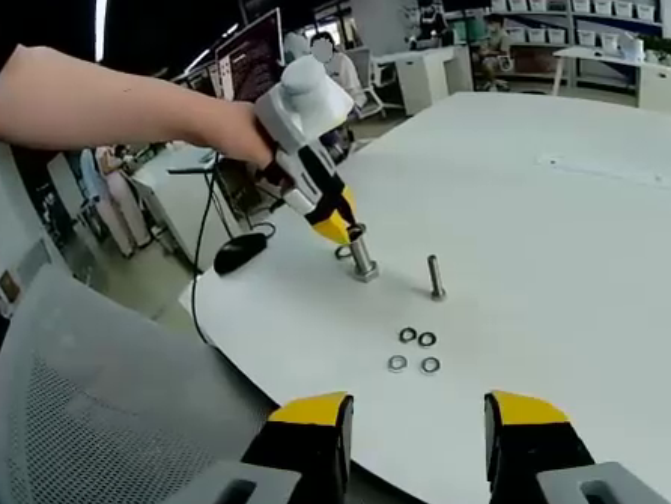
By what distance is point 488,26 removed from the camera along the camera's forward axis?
131.19 inches

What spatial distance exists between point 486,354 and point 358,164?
0.58 meters

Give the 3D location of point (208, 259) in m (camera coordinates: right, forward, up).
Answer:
(-0.898, 2.086, -0.049)

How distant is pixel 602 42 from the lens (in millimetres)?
2658

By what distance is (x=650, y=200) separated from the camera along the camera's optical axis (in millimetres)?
309

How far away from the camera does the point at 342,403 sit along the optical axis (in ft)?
0.32

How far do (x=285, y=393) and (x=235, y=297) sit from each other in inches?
8.64

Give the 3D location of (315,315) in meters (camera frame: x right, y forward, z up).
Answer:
(-0.027, 0.393, -0.079)

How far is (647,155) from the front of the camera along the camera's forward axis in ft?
1.29

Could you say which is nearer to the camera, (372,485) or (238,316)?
(372,485)

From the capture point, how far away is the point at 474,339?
0.925ft

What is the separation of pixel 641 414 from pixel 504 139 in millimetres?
650

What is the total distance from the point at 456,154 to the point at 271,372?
1.846 feet

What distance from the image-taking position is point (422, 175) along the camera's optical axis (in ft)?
1.94

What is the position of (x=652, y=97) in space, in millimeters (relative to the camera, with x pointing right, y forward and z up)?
(2610, 1402, 1417)

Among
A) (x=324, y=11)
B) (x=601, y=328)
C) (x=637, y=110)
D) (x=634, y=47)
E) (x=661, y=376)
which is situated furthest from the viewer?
(x=324, y=11)

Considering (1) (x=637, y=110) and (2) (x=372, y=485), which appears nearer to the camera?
(2) (x=372, y=485)

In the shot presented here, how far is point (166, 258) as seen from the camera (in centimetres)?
273.4

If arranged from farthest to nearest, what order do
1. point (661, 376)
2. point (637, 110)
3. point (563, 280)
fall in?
point (637, 110) → point (563, 280) → point (661, 376)

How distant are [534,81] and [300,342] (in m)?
5.34

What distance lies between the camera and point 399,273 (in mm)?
397

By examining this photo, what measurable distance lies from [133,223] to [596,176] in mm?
3901

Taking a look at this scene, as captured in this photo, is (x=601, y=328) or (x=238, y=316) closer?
(x=601, y=328)
